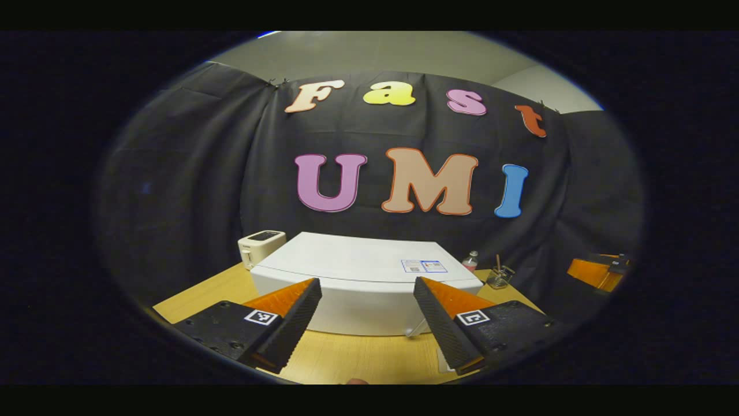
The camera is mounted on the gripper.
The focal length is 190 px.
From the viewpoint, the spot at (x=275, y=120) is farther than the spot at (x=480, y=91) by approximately 14.8 cm.
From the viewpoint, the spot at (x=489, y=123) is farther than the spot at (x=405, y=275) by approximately 24.7 cm.
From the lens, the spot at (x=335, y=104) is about 65.7 cm away.
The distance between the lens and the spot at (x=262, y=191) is 72.1 cm.
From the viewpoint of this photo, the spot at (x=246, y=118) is 63.7 cm away.
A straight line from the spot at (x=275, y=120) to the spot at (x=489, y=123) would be 93.2 cm long.
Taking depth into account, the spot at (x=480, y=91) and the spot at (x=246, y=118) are 108.5 cm apart.
